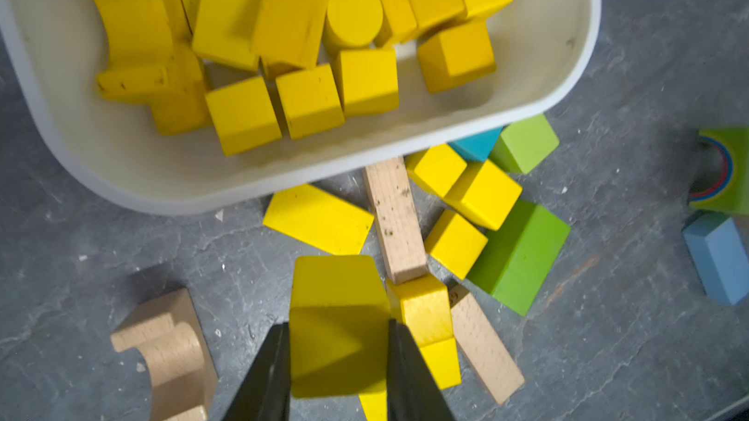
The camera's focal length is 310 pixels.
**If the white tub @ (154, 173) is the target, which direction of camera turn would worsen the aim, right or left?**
right

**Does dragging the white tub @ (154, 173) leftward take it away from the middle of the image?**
yes

